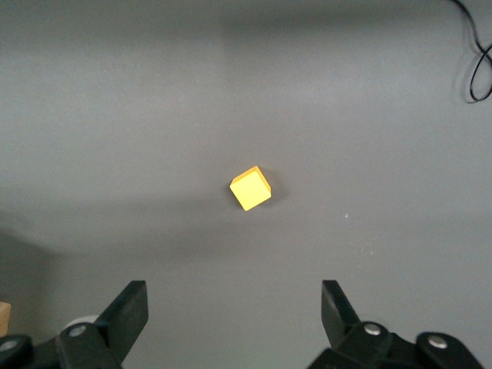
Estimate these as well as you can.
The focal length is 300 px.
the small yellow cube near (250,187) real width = 6 cm.
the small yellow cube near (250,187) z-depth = 49 cm.
